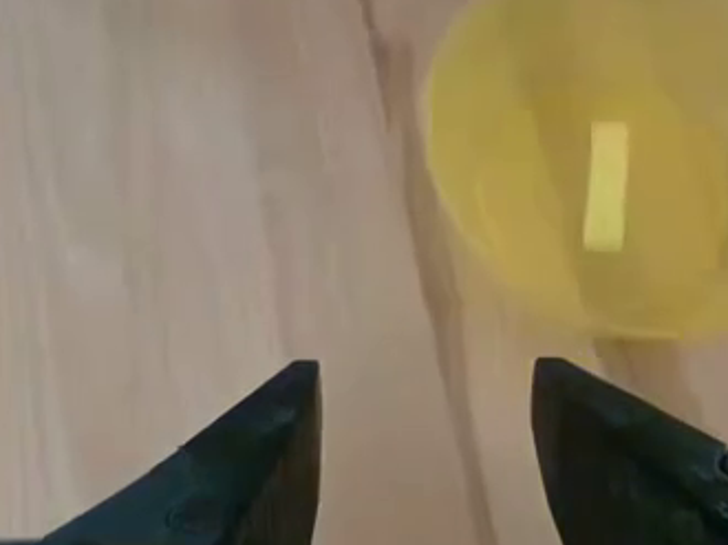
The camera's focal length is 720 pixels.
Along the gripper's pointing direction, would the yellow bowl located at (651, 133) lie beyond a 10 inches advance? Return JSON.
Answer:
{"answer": false}
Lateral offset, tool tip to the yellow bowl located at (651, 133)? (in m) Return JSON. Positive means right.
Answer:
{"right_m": 0.082}
